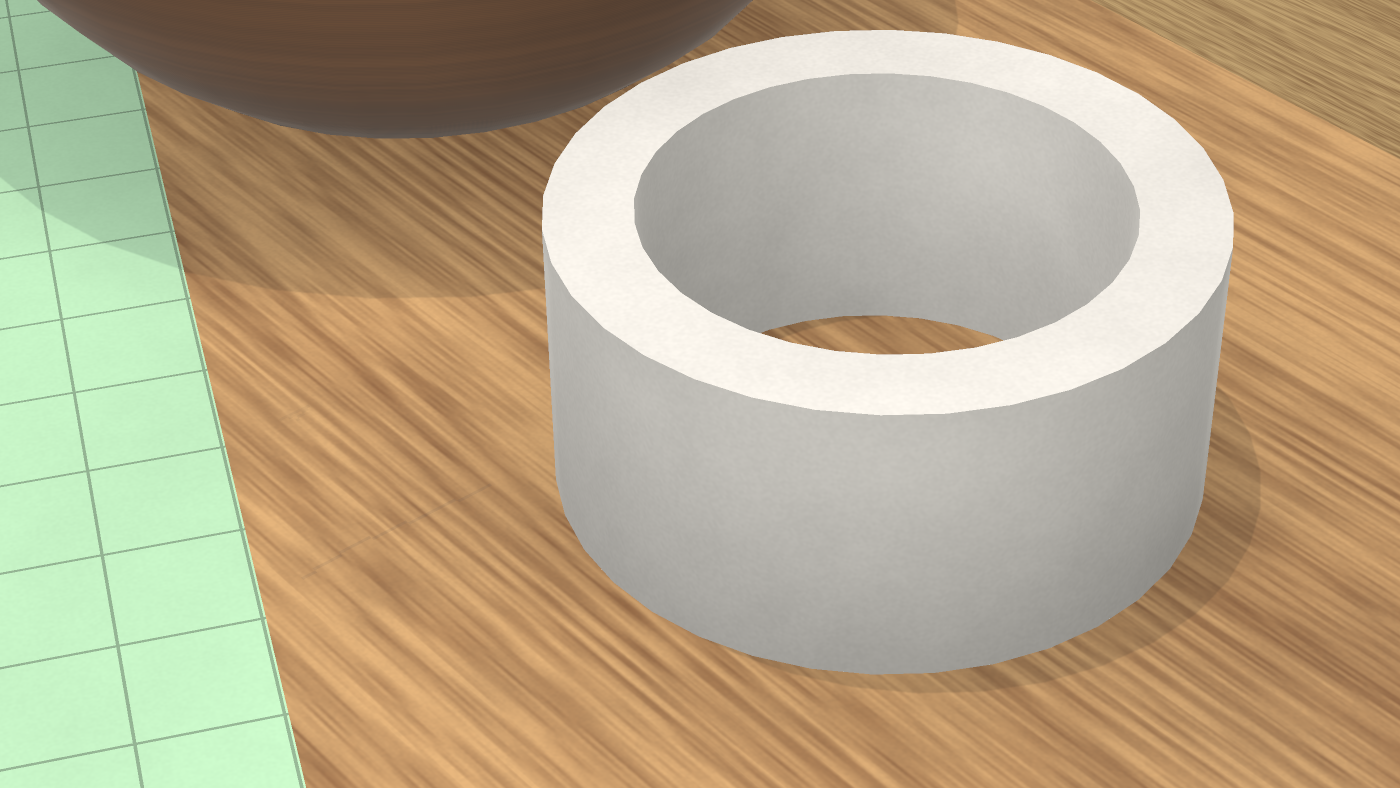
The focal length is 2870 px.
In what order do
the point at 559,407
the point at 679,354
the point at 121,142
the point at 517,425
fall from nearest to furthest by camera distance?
the point at 679,354 → the point at 559,407 → the point at 517,425 → the point at 121,142

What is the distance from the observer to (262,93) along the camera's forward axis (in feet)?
1.62

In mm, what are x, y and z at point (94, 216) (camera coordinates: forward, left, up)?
(518, 109, 32)

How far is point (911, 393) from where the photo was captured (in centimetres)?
39.5

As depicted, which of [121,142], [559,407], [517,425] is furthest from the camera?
[121,142]

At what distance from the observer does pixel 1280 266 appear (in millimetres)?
501

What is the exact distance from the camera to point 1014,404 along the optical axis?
0.39 metres

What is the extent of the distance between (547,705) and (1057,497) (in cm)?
7.9

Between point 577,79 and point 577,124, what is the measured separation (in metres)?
0.04

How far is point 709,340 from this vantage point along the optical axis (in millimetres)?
405

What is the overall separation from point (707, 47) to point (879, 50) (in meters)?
0.10

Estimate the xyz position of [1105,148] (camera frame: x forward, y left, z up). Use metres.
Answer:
(0.444, -0.063, 0.038)

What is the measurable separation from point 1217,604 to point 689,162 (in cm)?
10.7

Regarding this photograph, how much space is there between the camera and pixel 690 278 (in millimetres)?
468

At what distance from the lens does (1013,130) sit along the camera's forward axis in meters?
0.46

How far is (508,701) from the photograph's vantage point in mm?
416

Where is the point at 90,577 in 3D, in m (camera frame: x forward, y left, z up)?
(0.439, 0.093, -0.028)

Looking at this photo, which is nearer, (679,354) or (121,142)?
(679,354)

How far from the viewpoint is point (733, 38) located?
1.856 feet

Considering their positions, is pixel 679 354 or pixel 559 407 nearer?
pixel 679 354
